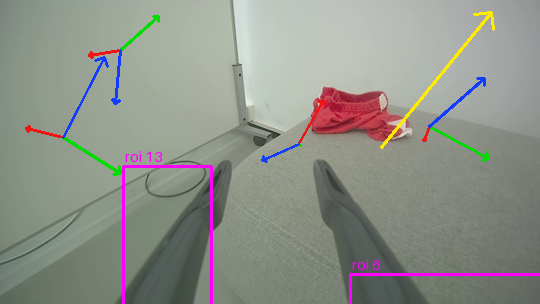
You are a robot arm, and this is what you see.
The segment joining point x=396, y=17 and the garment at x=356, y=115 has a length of forty-four centimetres.
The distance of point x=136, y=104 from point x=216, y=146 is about forty-three centimetres.
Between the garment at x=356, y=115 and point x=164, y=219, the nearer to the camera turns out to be the garment at x=356, y=115.
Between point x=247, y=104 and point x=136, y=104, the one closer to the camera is point x=136, y=104.
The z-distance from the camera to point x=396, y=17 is fifty-eight centimetres.
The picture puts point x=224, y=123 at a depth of ninety-six centimetres.
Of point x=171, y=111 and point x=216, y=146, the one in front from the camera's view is point x=171, y=111.
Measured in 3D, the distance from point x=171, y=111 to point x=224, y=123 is twenty-six centimetres.
